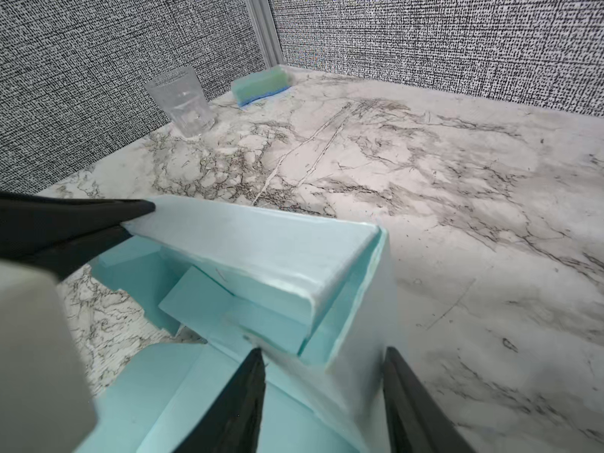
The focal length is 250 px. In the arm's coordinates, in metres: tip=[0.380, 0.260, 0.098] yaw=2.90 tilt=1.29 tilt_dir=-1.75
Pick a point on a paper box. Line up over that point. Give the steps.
Paper box: pixel (255, 251)
Where the gripper would land: (322, 361)
Error right in the picture ≈ -0.017 m
Error up in the picture ≈ 0.023 m
Picture right, in the arm's axes = (cos(yaw), sin(yaw)) = (cos(2.90), sin(2.90)) = (-0.971, 0.239)
Picture up, in the arm's axes = (-sin(yaw), cos(yaw)) = (-0.239, -0.971)
Move = error right · picture right + error up · picture up = -0.017 · (-0.971, 0.239) + 0.023 · (-0.239, -0.971) = (0.011, -0.026) m
Goal = tip + move = (0.380, 0.260) + (0.011, -0.026) = (0.391, 0.234) m
Distance to move = √(0.011² + (-0.026)²) = 0.028 m
Lined up to begin with (within 0.02 m)? 0.028 ≥ 0.02, so no
